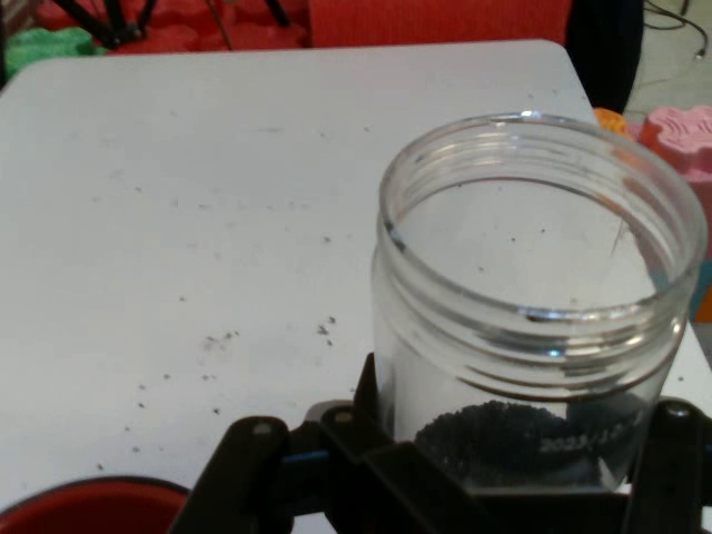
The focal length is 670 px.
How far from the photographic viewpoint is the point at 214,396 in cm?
40.9

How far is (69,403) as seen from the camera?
41.1 centimetres

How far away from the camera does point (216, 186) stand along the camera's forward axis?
0.566 meters

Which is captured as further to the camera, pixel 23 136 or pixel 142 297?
pixel 23 136

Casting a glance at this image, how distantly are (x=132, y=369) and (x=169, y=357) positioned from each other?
0.076 ft

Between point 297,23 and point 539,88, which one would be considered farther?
point 297,23

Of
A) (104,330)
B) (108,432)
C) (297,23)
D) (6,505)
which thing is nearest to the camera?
(6,505)

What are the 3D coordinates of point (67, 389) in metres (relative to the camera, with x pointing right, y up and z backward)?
(-0.178, -0.076, -0.418)

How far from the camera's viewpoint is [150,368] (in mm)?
427

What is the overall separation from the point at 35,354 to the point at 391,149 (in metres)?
0.324

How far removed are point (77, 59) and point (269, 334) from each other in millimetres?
488

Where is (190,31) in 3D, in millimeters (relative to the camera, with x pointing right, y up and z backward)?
(-222, 317, -913)

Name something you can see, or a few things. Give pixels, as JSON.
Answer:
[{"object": "jar", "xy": [534, 323]}]

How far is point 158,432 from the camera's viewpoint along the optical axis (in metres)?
0.393

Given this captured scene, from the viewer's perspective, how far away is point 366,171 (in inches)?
22.39

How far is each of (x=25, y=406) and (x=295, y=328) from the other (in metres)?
0.169

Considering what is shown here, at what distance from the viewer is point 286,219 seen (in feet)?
1.733

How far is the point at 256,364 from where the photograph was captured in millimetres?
425
